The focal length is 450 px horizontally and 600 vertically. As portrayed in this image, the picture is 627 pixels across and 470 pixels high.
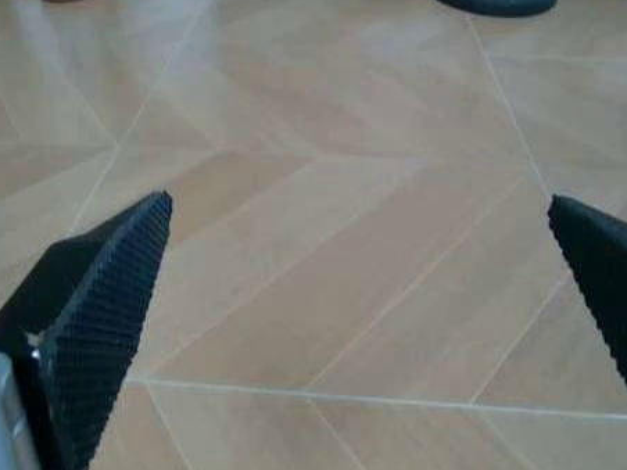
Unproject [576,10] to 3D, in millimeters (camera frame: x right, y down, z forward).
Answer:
(821, -526, 1355)

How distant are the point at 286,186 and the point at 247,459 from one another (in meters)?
0.394

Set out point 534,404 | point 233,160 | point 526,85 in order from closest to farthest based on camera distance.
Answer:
point 534,404 < point 233,160 < point 526,85

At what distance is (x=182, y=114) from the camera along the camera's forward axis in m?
0.971

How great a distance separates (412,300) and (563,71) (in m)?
0.766

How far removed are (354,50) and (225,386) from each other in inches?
32.22

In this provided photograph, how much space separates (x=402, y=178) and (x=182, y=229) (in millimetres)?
404

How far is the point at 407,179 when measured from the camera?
2.746 feet

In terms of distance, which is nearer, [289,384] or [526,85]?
[289,384]

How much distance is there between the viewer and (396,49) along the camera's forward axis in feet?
3.884

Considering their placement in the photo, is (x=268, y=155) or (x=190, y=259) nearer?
(x=190, y=259)

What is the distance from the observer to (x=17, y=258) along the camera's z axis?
0.704 meters

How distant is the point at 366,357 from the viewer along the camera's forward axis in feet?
1.986

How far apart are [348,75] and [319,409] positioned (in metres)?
0.700

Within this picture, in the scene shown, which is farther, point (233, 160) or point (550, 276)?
point (233, 160)

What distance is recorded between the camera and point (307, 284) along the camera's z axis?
67.7 centimetres

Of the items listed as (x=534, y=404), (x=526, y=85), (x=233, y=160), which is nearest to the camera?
(x=534, y=404)

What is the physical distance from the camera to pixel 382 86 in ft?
3.453

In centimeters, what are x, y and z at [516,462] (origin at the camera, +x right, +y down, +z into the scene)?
(23.4, 19.5, 52.3)

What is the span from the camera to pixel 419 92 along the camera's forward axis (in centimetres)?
104.1

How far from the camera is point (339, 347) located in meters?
0.613

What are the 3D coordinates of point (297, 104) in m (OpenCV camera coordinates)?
(-0.036, -0.222, 1.002)

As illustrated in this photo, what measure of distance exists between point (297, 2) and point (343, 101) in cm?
52.2
